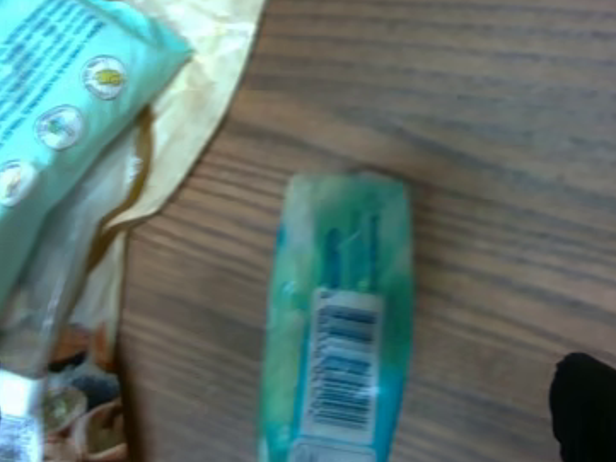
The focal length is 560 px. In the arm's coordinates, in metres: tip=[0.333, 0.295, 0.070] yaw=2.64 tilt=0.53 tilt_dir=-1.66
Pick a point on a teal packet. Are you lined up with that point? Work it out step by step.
Teal packet: pixel (340, 312)
Going straight down, the gripper lands at: (318, 338)
Offset right in the picture ≈ 0.005 m
Offset up in the picture ≈ 0.006 m
Picture right, in the arm's axes = (cos(yaw), sin(yaw)) = (cos(2.64), sin(2.64)) = (-0.877, 0.481)
Picture up, in the arm's axes = (-sin(yaw), cos(yaw)) = (-0.481, -0.877)
Move = offset right × picture right + offset up × picture up = 0.005 × (-0.877, 0.481) + 0.006 × (-0.481, -0.877) = (-0.007, -0.003) m
Goal = tip + move = (0.333, 0.295) + (-0.007, -0.003) = (0.326, 0.292) m
Length of the move = √((-0.007)² + (-0.003)²) = 0.008 m
Lined up (within 0.02 m)? 0.008 < 0.02, so yes
